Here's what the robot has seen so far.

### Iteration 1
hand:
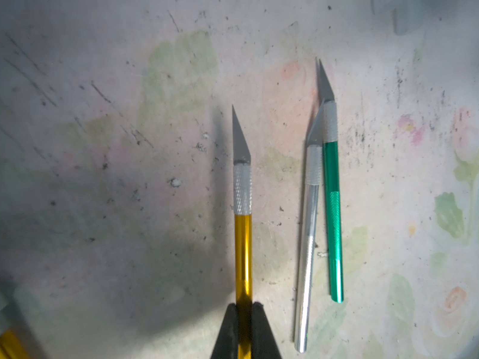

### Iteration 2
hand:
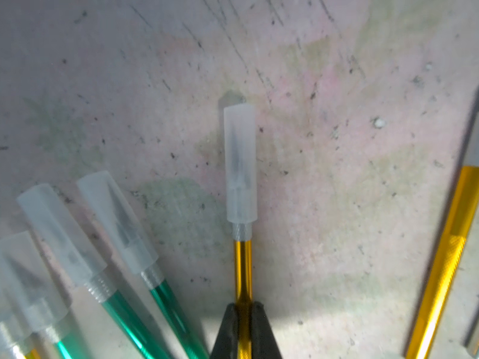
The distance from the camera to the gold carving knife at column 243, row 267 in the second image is 85 mm.
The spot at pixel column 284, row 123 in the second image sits 79 mm from the camera.
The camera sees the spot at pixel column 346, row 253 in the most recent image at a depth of 86 mm.
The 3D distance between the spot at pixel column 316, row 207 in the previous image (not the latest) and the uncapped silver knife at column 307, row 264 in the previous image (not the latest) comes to 32 mm.
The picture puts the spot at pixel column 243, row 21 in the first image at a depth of 98 mm.
